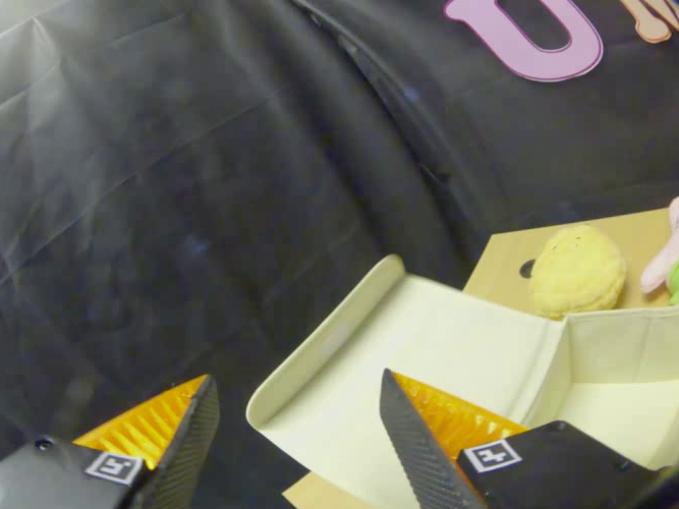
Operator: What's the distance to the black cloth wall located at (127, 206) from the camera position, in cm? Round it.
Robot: 53cm.
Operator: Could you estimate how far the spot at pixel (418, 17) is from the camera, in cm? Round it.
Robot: 60cm.
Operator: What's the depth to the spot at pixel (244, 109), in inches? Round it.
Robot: 25in.
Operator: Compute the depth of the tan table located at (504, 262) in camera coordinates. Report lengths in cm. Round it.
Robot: 67cm.
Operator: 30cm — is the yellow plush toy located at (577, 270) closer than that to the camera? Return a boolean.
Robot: False
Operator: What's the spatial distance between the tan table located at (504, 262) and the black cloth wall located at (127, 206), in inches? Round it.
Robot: 31in.
